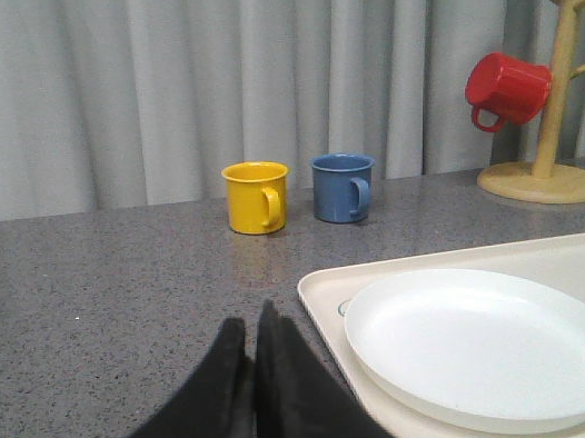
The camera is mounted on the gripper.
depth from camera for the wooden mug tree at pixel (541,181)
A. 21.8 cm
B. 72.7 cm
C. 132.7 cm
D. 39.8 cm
B
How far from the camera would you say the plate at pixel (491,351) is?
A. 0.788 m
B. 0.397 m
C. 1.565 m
B
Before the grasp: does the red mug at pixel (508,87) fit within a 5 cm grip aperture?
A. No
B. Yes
A
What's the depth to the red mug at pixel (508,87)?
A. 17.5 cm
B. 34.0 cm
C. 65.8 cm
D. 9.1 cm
C
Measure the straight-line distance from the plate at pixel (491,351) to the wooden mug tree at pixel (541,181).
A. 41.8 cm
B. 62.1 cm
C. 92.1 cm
A
